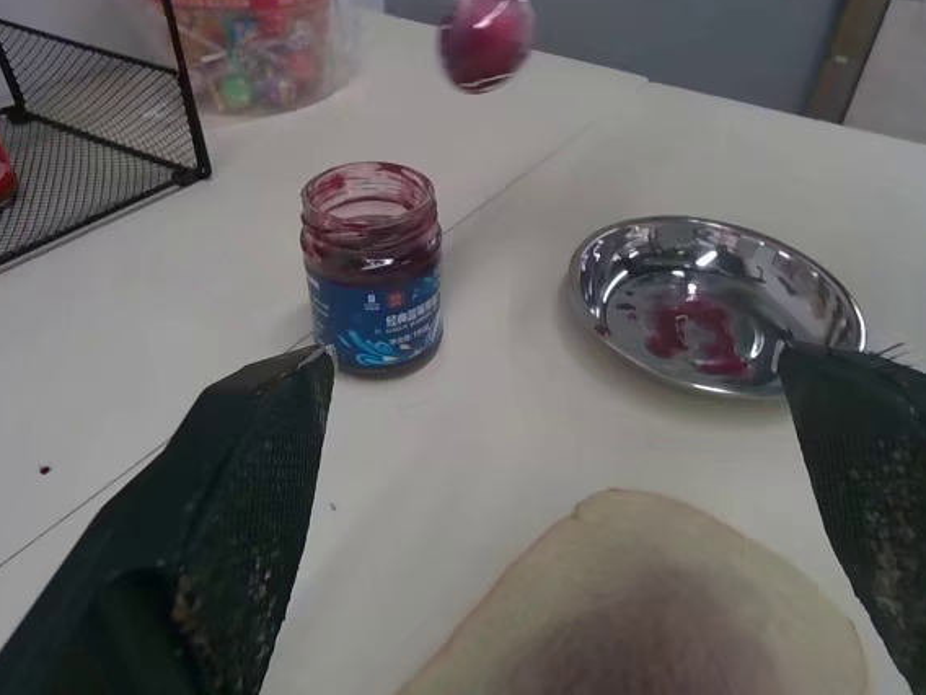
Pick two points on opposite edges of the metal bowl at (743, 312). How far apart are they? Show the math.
Physical size ~ 13.9 cm
Endpoints: (569, 281), (864, 334)
Size in pixels = sqrt((864 - 569)**2 + (334 - 281)**2) = 300 px
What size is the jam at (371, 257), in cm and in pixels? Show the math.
Physical size ~ 8.9 cm
Endpoints: (371, 163), (371, 374)
Size in pixels = 374 - 163 = 211 px
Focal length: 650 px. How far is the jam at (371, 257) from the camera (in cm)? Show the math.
Distance from the camera = focal length * physical size / size in pixels = 650 * 8.9 / 211 = 27.4 cm
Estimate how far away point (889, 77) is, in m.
0.893
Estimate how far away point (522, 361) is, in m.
0.300
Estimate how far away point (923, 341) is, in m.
0.333
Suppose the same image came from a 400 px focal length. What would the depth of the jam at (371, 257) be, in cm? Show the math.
Distance from the camera = focal length * physical size / size in pixels = 400 * 8.9 / 211 = 16.9 cm
